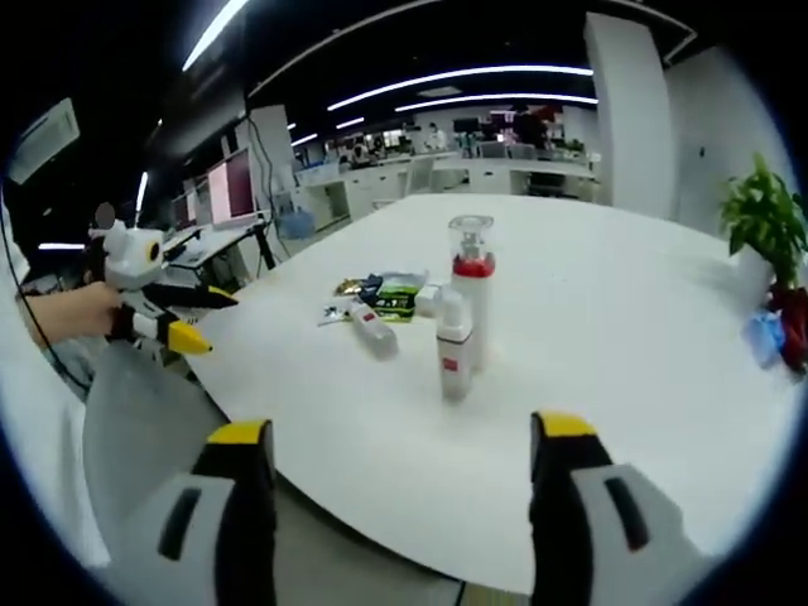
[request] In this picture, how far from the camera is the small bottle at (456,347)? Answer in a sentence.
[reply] I'd say 0.221 m.
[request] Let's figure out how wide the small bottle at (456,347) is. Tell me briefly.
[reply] The small bottle at (456,347): about 0.031 m.
